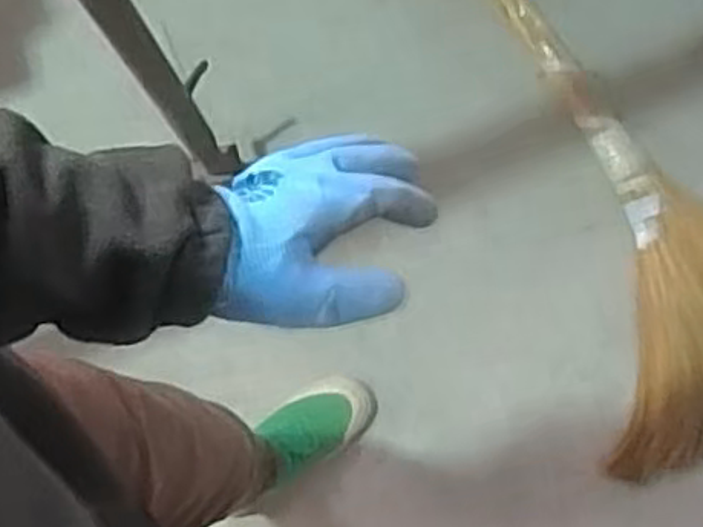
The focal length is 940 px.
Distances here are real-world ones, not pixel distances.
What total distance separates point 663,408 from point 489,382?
0.26 m

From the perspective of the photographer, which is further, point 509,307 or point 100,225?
point 509,307

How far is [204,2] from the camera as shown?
61.21 inches

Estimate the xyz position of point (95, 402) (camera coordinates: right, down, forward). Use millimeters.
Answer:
(-176, 97, 671)

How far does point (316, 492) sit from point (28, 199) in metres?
1.02

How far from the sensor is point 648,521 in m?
1.32

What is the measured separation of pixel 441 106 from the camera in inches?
58.50

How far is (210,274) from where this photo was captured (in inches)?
17.67

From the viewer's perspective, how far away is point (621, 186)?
54.92 inches

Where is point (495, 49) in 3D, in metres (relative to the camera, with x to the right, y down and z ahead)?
(0.225, -0.332, 1.458)

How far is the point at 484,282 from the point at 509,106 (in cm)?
27.9

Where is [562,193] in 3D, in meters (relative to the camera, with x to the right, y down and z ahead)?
(0.321, -0.105, 1.412)

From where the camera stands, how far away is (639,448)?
1.34 meters

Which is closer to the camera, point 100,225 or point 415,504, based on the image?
point 100,225

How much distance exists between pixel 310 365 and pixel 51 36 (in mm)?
695

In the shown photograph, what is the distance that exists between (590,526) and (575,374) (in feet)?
0.71

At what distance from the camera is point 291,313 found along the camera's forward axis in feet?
1.56

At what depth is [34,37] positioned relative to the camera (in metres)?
1.60

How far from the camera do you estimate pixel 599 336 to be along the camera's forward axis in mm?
1369

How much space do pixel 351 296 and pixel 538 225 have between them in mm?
973

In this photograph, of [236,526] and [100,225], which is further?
[236,526]
